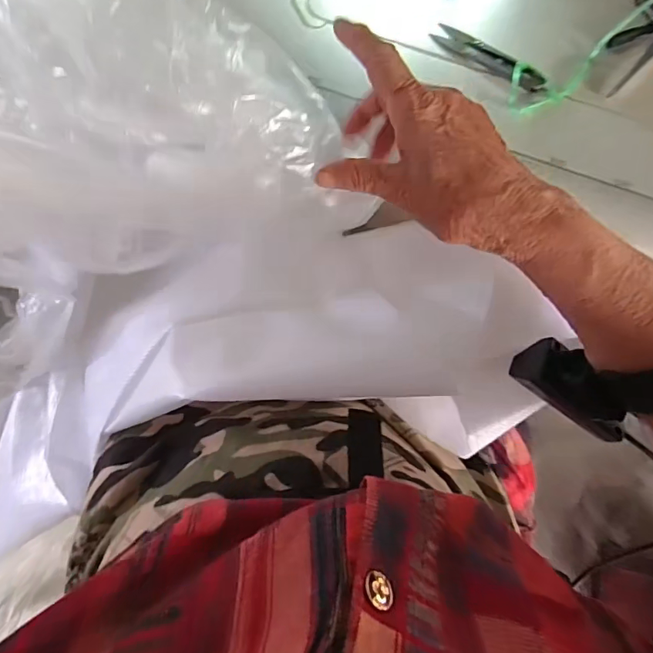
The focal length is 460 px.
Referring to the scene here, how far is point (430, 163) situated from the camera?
248 mm

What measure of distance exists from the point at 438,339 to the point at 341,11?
0.288 m

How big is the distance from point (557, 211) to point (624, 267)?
0.042 meters

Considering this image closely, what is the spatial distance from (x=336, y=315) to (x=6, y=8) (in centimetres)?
28.6

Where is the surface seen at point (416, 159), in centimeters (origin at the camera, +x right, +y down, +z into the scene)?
(4.8, -9.2, 25.2)

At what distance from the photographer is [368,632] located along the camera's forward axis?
197mm

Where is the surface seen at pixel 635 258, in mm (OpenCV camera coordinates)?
(154, -36, 252)

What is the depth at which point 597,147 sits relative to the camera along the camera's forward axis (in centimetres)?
37.1

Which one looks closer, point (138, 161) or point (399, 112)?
point (399, 112)

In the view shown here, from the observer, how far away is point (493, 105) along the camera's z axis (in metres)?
0.364

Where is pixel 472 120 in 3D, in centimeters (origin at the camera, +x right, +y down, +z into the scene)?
(7.8, -11.4, 25.5)

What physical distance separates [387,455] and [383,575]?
143mm

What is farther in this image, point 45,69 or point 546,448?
point 546,448

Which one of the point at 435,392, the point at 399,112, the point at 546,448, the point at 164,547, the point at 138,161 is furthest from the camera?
the point at 546,448

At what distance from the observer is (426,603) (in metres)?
0.220

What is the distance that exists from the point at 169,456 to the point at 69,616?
19.4 centimetres

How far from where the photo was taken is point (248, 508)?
245 millimetres

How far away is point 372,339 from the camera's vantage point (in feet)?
1.171

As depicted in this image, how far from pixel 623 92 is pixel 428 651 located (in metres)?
0.412

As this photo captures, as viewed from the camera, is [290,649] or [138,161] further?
[138,161]

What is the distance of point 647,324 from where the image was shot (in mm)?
249

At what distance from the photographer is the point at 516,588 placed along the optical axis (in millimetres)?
254

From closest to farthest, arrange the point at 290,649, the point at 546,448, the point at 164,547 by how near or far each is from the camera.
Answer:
the point at 290,649, the point at 164,547, the point at 546,448
